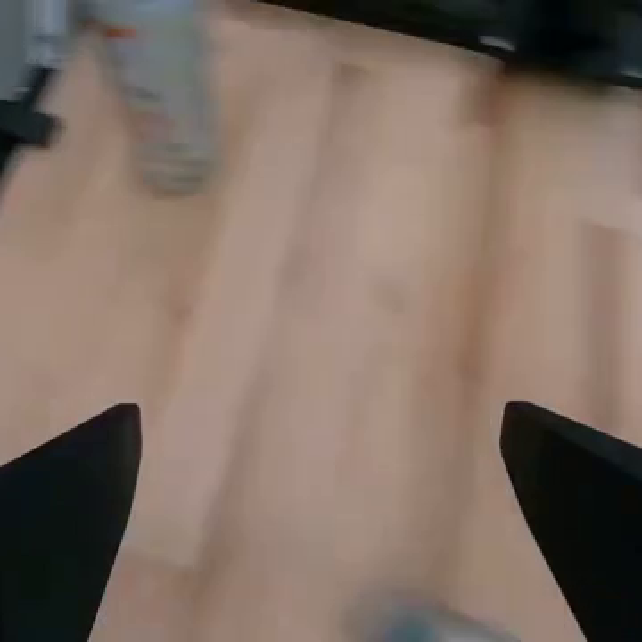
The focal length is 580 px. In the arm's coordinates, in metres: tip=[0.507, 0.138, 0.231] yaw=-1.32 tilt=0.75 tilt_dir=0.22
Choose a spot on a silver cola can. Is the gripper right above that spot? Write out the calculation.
Silver cola can: at (154, 38)
Where the gripper would land: (279, 517)
Gap right in the image ≈ -0.064 m
Gap up in the image ≈ 0.199 m
Image right, in the arm's axes = (cos(yaw), sin(yaw)) = (cos(-1.32), sin(-1.32)) = (0.248, -0.969)
Image up, in the arm's axes = (-sin(yaw), cos(yaw)) = (0.969, 0.248)
Move = gap right * image right + gap up * image up = -0.064 * (0.248, -0.969) + 0.199 * (0.969, 0.248) = (0.177, 0.111) m
Goal = tip + move = (0.507, 0.138) + (0.177, 0.111) = (0.684, 0.249) m
Length of the move = sqrt(0.177^2 + 0.111^2) = 0.209 m
Lined up (within 0.02 m)? 0.209 >= 0.02, so no
